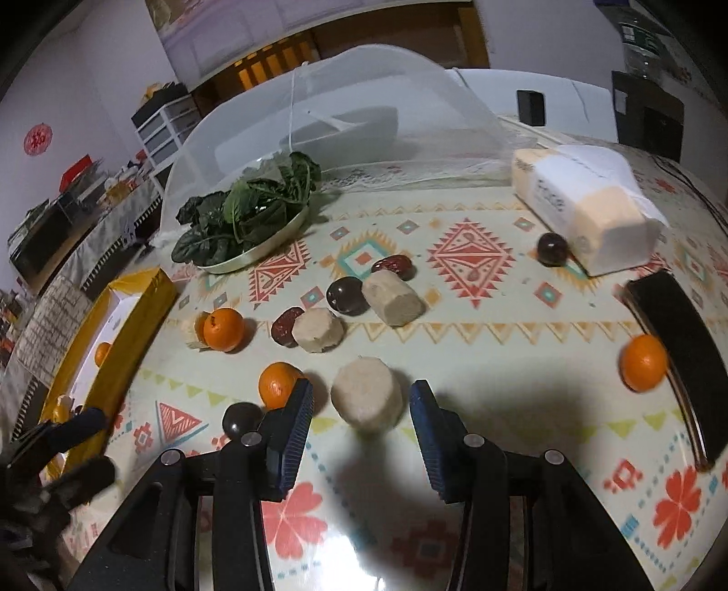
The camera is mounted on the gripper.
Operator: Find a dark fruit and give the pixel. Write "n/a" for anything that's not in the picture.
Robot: (x=240, y=420)
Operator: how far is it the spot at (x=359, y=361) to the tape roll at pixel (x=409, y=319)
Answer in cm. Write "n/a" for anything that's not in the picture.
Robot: n/a
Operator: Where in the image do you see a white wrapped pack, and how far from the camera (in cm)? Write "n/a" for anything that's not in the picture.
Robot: (x=587, y=204), 14.0 centimetres
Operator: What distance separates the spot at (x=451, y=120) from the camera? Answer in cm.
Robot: ~26.4 centimetres
